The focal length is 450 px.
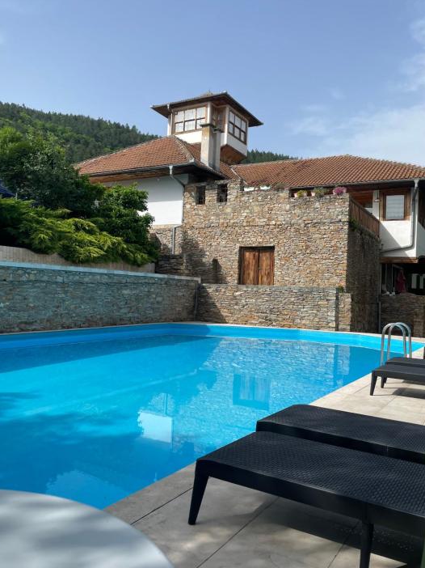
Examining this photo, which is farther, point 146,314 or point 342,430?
point 146,314

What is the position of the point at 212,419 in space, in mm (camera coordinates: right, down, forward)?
(-4, 1664, 5481)

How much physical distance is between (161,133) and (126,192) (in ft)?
131

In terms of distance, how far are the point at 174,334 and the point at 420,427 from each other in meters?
12.4

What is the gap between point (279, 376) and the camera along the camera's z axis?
8.40 meters

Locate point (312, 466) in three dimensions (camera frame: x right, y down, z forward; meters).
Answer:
(0.52, 0.95, 2.32)

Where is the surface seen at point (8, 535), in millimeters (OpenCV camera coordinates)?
(-487, 598, 1072)

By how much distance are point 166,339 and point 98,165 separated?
13.3m

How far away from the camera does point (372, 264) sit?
19.2 meters

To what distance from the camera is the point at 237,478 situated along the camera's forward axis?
7.54ft

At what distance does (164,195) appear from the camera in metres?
21.4

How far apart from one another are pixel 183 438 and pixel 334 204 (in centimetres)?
1425

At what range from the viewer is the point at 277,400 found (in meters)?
6.57

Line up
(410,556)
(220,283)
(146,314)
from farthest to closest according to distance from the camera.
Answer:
(220,283)
(146,314)
(410,556)

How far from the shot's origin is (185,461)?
4125mm

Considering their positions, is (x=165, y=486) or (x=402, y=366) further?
(x=402, y=366)

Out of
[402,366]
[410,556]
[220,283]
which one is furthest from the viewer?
[220,283]

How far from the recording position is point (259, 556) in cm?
211

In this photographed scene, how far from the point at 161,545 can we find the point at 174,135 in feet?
85.3

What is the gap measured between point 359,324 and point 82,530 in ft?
56.2

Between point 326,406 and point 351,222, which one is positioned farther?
point 351,222

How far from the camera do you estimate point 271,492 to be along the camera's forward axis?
2.20m

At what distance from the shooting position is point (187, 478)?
120 inches
